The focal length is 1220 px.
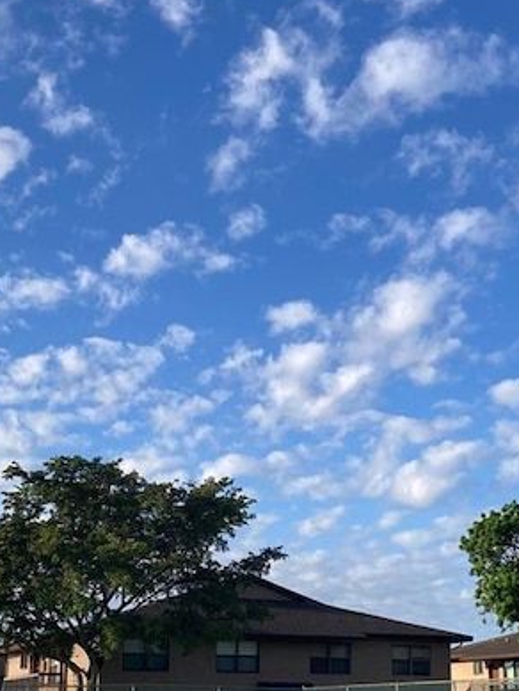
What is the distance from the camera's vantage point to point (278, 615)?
168ft

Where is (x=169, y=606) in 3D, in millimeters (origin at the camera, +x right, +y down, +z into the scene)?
(-3299, 9635, 43857)

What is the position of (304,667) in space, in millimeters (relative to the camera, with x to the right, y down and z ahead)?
(1886, 13416, 49409)

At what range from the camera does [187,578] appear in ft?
143

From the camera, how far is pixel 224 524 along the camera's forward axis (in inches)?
1747

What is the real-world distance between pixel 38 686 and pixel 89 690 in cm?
1101

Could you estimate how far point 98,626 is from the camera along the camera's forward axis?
41633mm

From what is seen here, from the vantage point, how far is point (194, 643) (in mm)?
43277

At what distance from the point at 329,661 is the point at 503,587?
1097 centimetres

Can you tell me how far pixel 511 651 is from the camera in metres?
57.2

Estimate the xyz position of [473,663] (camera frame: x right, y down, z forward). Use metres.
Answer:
(10.91, 16.24, 60.48)

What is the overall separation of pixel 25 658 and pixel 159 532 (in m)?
17.1

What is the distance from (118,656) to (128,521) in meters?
6.65

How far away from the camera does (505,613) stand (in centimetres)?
4202

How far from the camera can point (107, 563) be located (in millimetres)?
40457

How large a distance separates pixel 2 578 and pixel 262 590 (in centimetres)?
1444

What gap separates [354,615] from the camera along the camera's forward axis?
176 feet

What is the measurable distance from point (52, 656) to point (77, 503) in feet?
19.7
